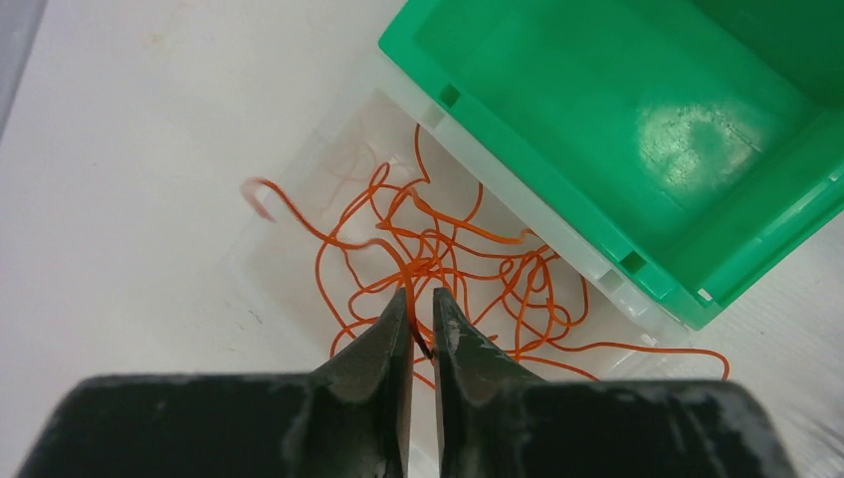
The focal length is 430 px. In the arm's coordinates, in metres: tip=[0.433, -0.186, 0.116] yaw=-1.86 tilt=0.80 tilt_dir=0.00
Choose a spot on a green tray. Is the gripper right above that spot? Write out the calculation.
Green tray: pixel (655, 107)
Where the gripper would land: (472, 253)
Gap right in the image ≈ 0.090 m
Gap up in the image ≈ 0.076 m
Image right, in the arm's axes = (cos(yaw), sin(yaw)) = (cos(-1.86), sin(-1.86)) = (-0.285, -0.958)
Image up, in the arm's axes = (-sin(yaw), cos(yaw)) = (0.958, -0.285)
Move = gap right × image right + gap up × image up = 0.090 × (-0.285, -0.958) + 0.076 × (0.958, -0.285) = (0.047, -0.108) m
Target = tip + move = (0.433, -0.186) + (0.047, -0.108) = (0.480, -0.294) m
Distance to move = √(0.047² + (-0.108)²) = 0.118 m
Lined up (within 0.02 m)? 0.118 ≥ 0.02, so no
